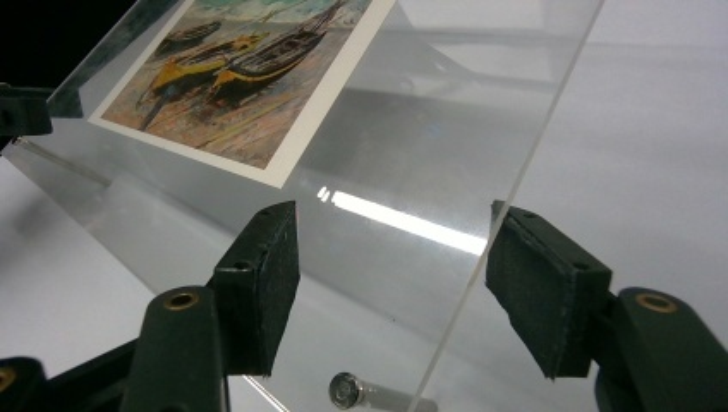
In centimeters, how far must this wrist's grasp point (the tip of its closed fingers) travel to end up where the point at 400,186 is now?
8.8

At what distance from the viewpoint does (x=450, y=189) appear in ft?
0.611

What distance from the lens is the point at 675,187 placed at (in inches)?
5.83

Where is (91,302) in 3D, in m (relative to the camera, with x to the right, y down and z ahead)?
(-0.171, 0.061, 0.233)

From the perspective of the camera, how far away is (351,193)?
208 millimetres

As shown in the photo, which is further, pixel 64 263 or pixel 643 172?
pixel 64 263

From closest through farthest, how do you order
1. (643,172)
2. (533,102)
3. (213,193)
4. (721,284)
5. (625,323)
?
(625,323) < (721,284) < (643,172) < (533,102) < (213,193)

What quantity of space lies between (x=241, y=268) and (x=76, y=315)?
0.233 metres

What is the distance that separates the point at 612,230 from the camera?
0.485 feet

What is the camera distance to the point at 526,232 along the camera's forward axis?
0.278 ft

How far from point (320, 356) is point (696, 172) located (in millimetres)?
172

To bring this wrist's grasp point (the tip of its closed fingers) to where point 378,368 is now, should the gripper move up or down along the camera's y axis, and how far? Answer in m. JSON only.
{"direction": "down", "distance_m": 0.059}

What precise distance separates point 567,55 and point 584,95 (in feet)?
0.112

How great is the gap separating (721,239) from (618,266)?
35 mm

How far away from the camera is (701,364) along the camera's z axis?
0.172 ft

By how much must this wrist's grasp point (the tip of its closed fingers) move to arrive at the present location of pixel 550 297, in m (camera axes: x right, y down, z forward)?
(0.029, 0.012, -0.038)

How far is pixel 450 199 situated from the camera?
7.20 inches

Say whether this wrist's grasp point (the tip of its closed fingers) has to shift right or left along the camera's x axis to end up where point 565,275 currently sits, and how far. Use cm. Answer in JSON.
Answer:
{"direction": "right", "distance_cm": 2.9}

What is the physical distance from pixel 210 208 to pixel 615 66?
250 millimetres

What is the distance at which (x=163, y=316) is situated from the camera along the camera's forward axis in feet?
0.204

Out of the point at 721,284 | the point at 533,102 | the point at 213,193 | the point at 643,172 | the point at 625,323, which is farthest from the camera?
the point at 213,193

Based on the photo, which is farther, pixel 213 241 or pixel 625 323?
pixel 213 241

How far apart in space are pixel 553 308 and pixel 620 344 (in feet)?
0.043

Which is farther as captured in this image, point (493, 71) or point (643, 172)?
point (493, 71)

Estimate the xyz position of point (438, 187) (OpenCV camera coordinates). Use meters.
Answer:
(0.038, -0.009, 0.189)

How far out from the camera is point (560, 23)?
22.6 centimetres

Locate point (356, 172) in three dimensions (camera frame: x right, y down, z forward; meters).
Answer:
(-0.004, -0.019, 0.216)
